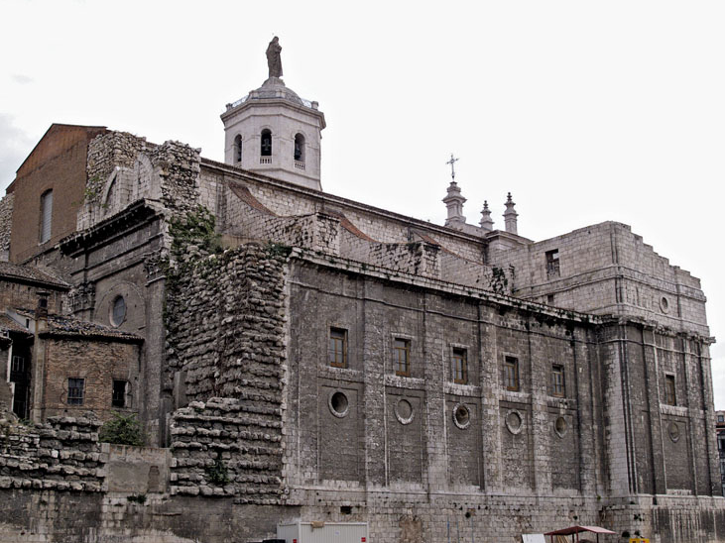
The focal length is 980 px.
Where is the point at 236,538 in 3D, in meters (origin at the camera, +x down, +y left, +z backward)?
(7.79, 3.67, -28.50)

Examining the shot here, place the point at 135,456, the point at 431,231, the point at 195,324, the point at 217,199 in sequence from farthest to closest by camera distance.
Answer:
the point at 431,231 → the point at 217,199 → the point at 195,324 → the point at 135,456

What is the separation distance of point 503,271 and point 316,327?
55.8 ft

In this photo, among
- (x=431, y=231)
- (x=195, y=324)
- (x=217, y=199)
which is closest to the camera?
(x=195, y=324)

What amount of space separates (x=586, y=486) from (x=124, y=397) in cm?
1921

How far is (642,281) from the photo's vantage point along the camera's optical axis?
43632 millimetres

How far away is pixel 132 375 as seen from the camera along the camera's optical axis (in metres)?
33.0

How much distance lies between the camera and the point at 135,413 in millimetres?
32467

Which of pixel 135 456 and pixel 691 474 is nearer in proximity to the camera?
pixel 135 456

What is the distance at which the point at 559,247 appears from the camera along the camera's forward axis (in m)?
45.3

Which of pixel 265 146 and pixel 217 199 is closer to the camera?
pixel 217 199

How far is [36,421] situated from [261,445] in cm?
715

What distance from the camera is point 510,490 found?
121 feet

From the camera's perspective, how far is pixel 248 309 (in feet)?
99.1

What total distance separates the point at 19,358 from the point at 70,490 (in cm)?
705

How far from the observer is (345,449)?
32.0 m

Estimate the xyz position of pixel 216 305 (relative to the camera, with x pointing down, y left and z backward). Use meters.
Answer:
(1.11, 4.71, -31.58)

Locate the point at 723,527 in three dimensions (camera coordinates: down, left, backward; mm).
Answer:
(11464, -16143, -43733)

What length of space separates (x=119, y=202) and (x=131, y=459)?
11958 mm

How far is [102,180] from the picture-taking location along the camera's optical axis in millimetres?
37743

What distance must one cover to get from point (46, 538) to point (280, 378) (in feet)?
27.8

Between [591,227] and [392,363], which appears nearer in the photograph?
[392,363]

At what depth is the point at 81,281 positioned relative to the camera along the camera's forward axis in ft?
123
